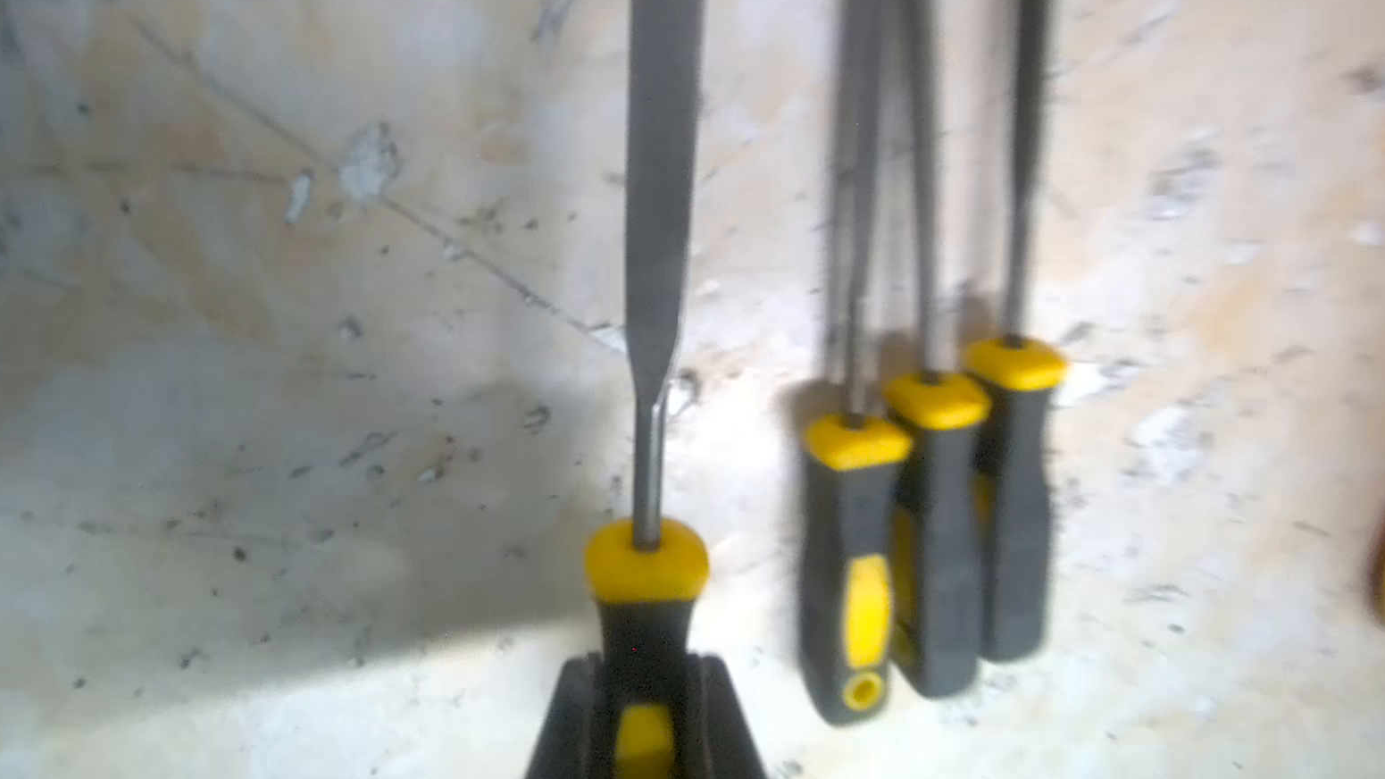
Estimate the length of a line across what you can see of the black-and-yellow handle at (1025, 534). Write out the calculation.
Actual span ≈ 5.8 cm
Edges: (1014, 344), (1033, 651)
Span in pixels = √((1033 − 1014)² + (651 − 344)²) = 308 px
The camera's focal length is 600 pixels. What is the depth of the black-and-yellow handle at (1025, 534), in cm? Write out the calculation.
Distance = focal length × actual span / span in pixels = 600 × 5.8 / 308 = 11.3 cm
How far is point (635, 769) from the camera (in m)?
0.07
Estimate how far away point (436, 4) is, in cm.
8.1
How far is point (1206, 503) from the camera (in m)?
0.14
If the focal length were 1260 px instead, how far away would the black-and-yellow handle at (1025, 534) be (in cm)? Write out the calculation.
Distance = focal length × actual span / span in pixels = 1260 × 5.8 / 308 = 23.7 cm
